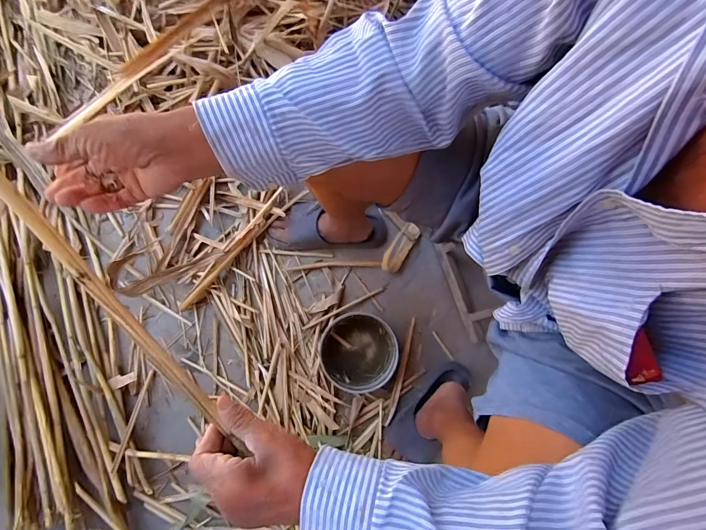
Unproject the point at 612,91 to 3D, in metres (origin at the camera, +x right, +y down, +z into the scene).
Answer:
(0.154, -0.103, 0.217)

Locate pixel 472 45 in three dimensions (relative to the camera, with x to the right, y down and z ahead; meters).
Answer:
(0.088, -0.163, 0.269)

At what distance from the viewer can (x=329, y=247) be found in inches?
33.20

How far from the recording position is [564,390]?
406mm

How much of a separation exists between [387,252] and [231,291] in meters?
0.373

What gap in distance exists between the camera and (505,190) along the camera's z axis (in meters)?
0.305

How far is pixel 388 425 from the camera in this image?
782mm

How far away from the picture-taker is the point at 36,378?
70.3cm

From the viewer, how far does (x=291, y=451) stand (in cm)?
30.5

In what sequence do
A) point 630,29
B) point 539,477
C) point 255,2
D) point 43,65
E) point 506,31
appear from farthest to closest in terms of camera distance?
point 43,65
point 255,2
point 539,477
point 506,31
point 630,29

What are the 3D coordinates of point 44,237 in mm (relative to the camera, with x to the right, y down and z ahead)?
(-234, -21, 267)

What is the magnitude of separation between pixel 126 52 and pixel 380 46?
80.9cm

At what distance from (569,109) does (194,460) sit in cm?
38.5

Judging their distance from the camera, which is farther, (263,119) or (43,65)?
(43,65)

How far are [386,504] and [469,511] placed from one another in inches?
2.56

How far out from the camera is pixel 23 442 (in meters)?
0.657

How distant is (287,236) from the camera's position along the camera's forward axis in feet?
2.698

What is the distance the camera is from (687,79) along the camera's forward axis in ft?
0.590

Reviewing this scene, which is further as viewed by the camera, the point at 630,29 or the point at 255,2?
the point at 255,2

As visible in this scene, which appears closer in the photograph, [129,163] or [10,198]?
[10,198]

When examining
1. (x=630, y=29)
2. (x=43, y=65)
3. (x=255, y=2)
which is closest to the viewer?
(x=630, y=29)

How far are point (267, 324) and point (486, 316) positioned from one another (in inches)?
19.02

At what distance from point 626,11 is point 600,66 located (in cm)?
2.8
